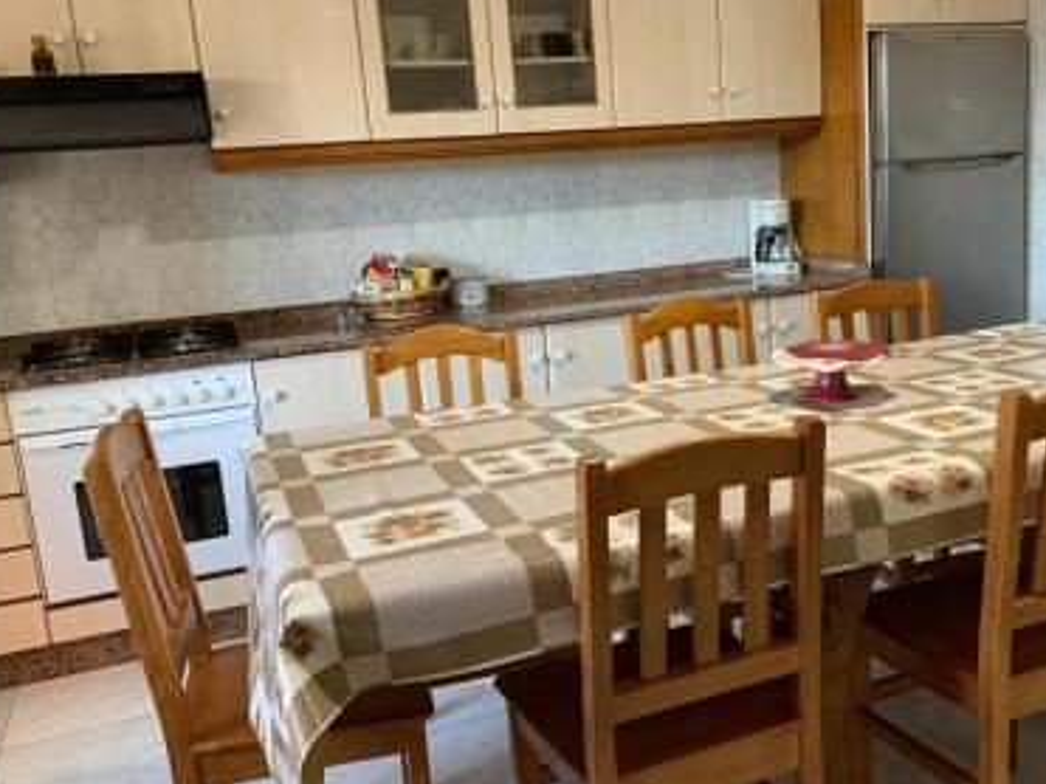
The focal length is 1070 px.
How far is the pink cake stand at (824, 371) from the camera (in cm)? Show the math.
Endpoints: (778, 355), (885, 352)
Real span ≈ 20.7 cm
Span in the image = sqrt((885 - 778)^2 + (355 - 352)^2) = 107 px
Depth = focal length * real span / span in the image = 1070 * 20.7 / 107 = 207.0 cm
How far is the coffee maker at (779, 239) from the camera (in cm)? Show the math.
Endpoints: (775, 197), (776, 280)
Real span ≈ 30.5 cm
Span in the image = sqrt((776 - 775)^2 + (280 - 197)^2) = 83 px
Depth = focal length * real span / span in the image = 1070 * 30.5 / 83 = 393.2 cm
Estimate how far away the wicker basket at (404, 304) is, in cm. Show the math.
Endpoints: (351, 302), (447, 298)
Real span ≈ 30.3 cm
Span in the image = sqrt((447 - 351)^2 + (302 - 298)^2) = 96 px
Depth = focal length * real span / span in the image = 1070 * 30.3 / 96 = 337.7 cm
